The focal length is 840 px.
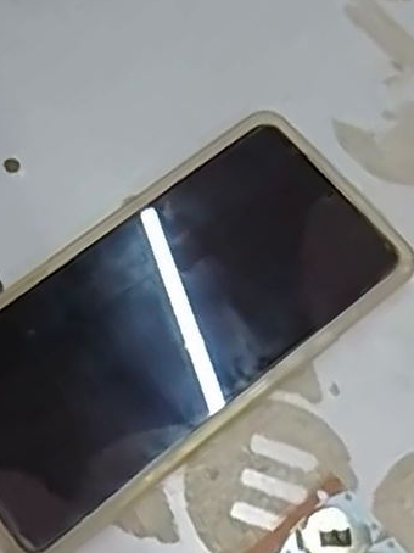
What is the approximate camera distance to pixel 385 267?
0.297 meters

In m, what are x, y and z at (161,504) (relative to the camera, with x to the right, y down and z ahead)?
(-0.015, 0.073, 0.277)

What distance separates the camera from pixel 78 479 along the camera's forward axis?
0.877 ft

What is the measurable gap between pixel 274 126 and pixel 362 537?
0.468ft

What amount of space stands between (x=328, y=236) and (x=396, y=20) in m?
0.107

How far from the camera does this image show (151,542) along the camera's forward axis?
0.272 m

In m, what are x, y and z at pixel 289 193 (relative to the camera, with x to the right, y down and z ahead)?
(0.029, -0.030, 0.303)

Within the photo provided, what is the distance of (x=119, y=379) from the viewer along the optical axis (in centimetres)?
27.8

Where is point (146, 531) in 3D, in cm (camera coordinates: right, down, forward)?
(-2.0, 8.1, 27.4)

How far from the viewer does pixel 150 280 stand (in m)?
0.290

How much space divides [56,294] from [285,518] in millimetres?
105

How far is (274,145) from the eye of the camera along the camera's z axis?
0.307 metres

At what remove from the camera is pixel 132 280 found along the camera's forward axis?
0.288 meters

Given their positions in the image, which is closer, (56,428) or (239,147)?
(56,428)

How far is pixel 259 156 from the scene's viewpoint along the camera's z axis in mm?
306

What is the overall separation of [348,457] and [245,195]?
9.6cm

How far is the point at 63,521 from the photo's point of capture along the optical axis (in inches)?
10.36

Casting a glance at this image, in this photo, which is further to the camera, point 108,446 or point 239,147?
point 239,147

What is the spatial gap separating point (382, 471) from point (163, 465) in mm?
72

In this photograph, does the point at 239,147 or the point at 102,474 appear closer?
the point at 102,474

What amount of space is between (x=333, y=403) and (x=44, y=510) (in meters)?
0.102
